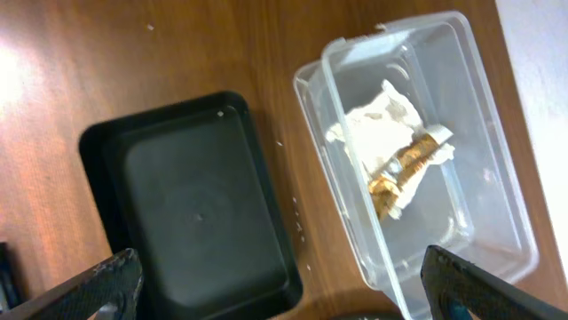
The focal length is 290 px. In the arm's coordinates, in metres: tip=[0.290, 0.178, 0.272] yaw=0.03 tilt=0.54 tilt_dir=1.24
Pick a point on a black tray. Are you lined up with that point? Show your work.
Black tray: pixel (172, 156)
Where the gripper would land: (238, 196)
Gap right in the picture ≈ -0.082 m
Gap up in the picture ≈ 0.049 m
Picture right, in the arm's axes = (cos(yaw), sin(yaw)) = (cos(0.03), sin(0.03)) = (1.000, 0.030)
Picture up, in the arm's axes = (-sin(yaw), cos(yaw)) = (-0.030, 1.000)
Move = gap right × picture right + gap up × picture up = -0.082 × (1.000, 0.030) + 0.049 × (-0.030, 1.000) = (-0.083, 0.047) m
Target = tip + move = (0.290, 0.178) + (-0.083, 0.047) = (0.207, 0.225) m
Length of the move = √((-0.083)² + 0.047²) = 0.095 m
Lined up (within 0.02 m)? 0.095 ≥ 0.02, so no
